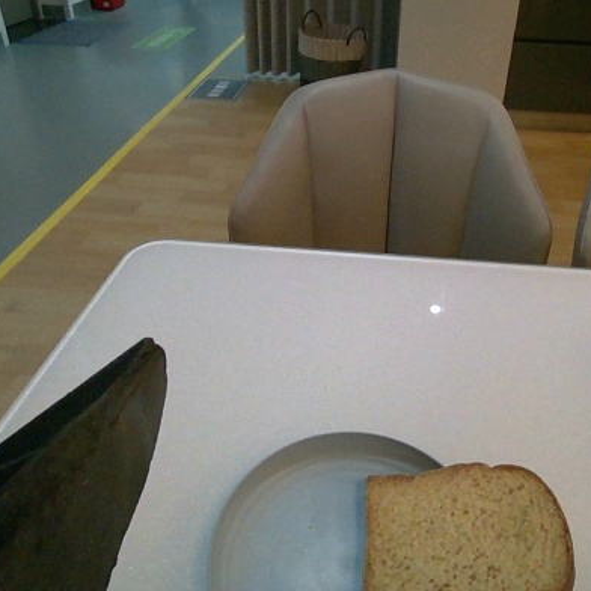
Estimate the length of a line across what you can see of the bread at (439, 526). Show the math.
True size ~ 13.8 cm
Endpoints: (367, 526), (567, 526)
Apparent size = 567 - 367 = 200 px
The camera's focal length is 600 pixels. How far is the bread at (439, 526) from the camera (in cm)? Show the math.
Distance = focal length * true size / apparent size = 600 * 13.8 / 200 = 41.4 cm
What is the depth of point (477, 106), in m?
0.885
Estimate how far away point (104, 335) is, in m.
0.664
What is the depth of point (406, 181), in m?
0.917
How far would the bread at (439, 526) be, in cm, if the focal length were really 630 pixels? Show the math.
Distance = focal length * true size / apparent size = 630 * 13.8 / 200 = 43.5 cm
